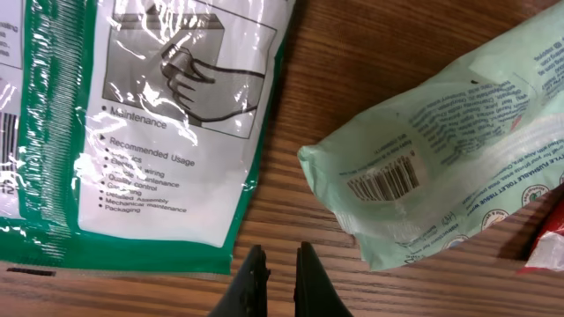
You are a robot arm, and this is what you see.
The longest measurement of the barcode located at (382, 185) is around 2 centimetres.
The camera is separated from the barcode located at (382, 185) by 10 centimetres.
